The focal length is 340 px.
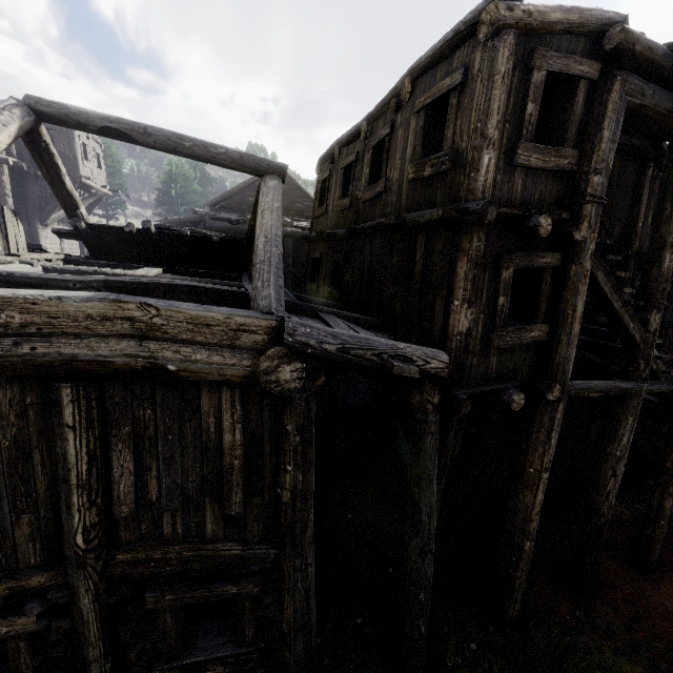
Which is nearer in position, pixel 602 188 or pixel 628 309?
pixel 602 188

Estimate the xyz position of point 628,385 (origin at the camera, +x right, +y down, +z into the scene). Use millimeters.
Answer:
(5881, 985, 6781)

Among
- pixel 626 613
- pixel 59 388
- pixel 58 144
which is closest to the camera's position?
pixel 59 388

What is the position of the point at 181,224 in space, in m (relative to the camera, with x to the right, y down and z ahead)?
(-11.74, -8.48, 25.47)

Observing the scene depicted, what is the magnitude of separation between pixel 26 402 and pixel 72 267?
4.83m

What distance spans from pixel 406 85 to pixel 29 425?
812cm

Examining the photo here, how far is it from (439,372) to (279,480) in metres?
2.60

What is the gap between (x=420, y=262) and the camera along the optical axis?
612cm

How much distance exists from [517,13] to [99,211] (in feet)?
243

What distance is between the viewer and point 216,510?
13.8ft

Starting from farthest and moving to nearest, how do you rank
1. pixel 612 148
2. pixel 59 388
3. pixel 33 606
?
pixel 612 148, pixel 33 606, pixel 59 388

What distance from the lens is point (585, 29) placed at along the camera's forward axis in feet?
16.3

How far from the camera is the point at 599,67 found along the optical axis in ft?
16.9

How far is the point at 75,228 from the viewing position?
8.88m

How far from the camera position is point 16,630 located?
12.2 feet

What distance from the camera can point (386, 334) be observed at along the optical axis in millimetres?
6586

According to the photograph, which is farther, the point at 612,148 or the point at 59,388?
the point at 612,148

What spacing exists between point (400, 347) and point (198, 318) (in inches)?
100

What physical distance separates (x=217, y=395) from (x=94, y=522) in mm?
1886

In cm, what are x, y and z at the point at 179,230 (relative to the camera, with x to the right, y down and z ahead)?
(-449, -302, 962)

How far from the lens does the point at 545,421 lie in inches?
244

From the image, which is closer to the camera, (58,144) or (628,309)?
(628,309)

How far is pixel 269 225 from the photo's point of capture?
19.6 ft
